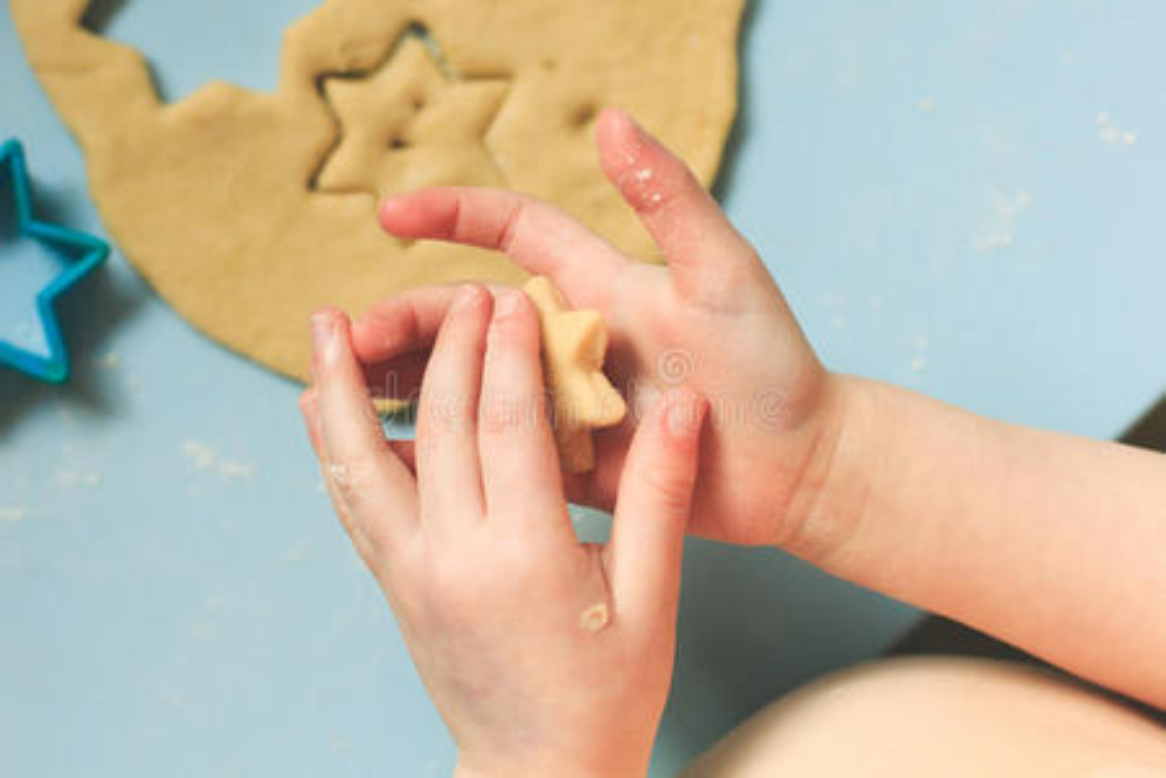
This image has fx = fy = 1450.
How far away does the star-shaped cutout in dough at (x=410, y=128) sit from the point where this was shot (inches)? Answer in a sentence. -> The camera sees the star-shaped cutout in dough at (x=410, y=128) at a depth of 16.5 in.
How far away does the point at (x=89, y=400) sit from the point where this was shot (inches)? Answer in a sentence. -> The camera sees the point at (x=89, y=400) at a depth of 16.3 in.
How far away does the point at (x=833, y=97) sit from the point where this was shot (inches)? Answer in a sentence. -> The camera sees the point at (x=833, y=97) at a depth of 16.9 in.
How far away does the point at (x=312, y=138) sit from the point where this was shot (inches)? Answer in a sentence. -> The camera sees the point at (x=312, y=138) at a depth of 16.3 in.
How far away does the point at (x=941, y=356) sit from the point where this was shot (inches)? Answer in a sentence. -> The camera sees the point at (x=941, y=356) at a depth of 16.1 in.
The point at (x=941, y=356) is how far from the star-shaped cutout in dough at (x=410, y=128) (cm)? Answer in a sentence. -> As the crow flies, the star-shaped cutout in dough at (x=410, y=128) to the point at (x=941, y=356) is 16.5 cm.
